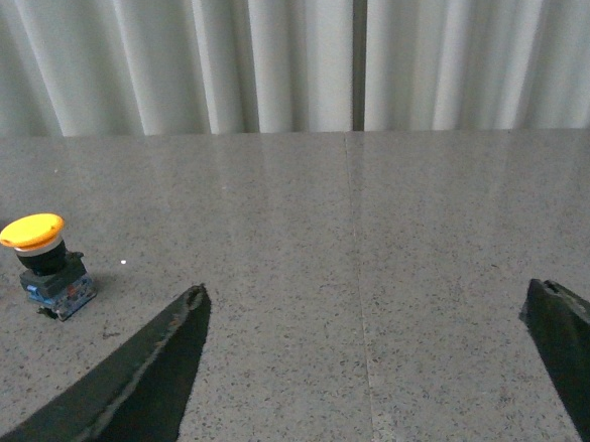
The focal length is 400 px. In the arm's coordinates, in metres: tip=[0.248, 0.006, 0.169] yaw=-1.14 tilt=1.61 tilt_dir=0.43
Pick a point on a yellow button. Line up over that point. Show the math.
Yellow button: pixel (32, 231)
Going straight down, the gripper lands: below the image
Gap right in the image ≈ -0.213 m
Gap up in the image ≈ 0.159 m
Image right, in the arm's axes = (cos(yaw), sin(yaw)) = (cos(-1.14), sin(-1.14)) = (0.418, -0.909)
Image up, in the arm's axes = (-sin(yaw), cos(yaw)) = (0.909, 0.418)
Move = gap right × image right + gap up × image up = -0.213 × (0.418, -0.909) + 0.159 × (0.909, 0.418) = (0.055, 0.260) m
Goal = tip + move = (0.248, 0.006) + (0.055, 0.260) = (0.303, 0.266) m
Length of the move = √(0.055² + 0.260²) = 0.266 m
Lined up to begin with (within 0.02 m)? 0.266 ≥ 0.02, so no
